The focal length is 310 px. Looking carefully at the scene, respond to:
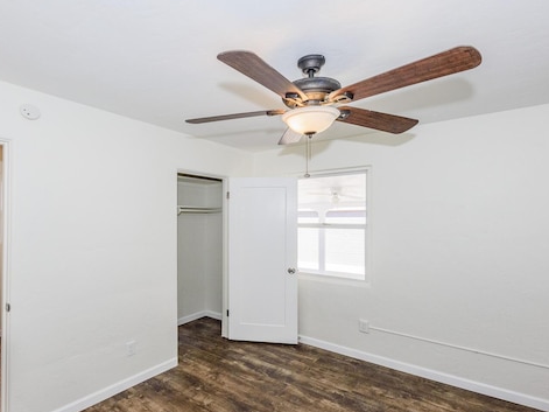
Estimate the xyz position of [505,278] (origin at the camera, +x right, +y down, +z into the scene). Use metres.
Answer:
(1.87, 0.60, 2.73)

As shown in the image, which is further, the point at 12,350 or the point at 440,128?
the point at 440,128

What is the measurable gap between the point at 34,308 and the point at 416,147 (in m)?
3.43

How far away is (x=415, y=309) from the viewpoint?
120 inches

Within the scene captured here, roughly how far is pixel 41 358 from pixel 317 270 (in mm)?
2821

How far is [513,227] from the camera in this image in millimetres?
2713

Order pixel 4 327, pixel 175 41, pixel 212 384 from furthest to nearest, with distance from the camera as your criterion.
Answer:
pixel 212 384, pixel 4 327, pixel 175 41

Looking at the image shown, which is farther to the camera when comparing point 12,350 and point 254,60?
point 12,350

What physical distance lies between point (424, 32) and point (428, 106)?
112cm

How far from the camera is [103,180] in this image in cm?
241

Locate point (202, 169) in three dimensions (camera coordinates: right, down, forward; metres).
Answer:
(-0.79, -0.38, 3.32)

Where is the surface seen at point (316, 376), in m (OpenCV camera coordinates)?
(0.38, 1.61, 2.90)

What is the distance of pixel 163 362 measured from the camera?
284 centimetres

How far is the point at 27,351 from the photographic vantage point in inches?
75.8

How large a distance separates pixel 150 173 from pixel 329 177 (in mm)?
2008

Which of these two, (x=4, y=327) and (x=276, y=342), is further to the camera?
(x=276, y=342)

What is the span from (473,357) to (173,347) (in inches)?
107

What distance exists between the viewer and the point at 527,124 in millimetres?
2685

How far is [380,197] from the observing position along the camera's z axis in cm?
329

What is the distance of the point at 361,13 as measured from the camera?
1.40 meters

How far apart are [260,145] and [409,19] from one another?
7.79 feet

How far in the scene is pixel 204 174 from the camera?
339 cm

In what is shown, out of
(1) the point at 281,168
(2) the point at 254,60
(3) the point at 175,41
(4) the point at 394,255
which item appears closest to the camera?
(2) the point at 254,60
